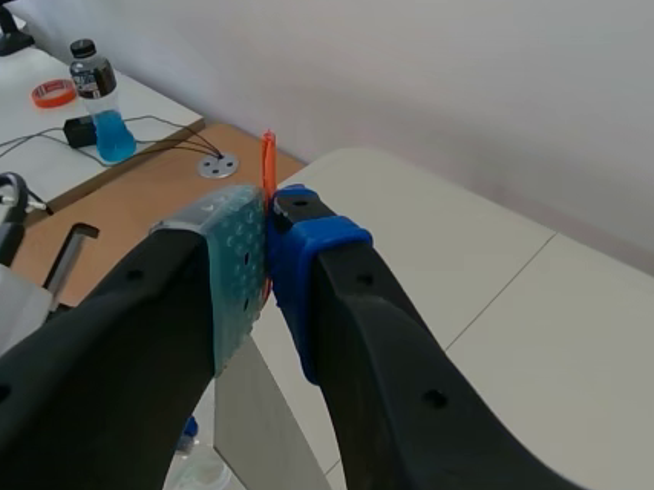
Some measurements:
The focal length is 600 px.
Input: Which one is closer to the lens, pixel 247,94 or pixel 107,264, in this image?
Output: pixel 107,264
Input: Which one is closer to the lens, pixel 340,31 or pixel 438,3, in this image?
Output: pixel 438,3
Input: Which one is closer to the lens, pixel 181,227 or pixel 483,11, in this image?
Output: pixel 181,227
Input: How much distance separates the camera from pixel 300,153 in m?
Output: 1.063 meters
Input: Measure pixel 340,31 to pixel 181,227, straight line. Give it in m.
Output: 0.775 meters
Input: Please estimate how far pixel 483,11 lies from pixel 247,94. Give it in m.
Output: 0.529 meters
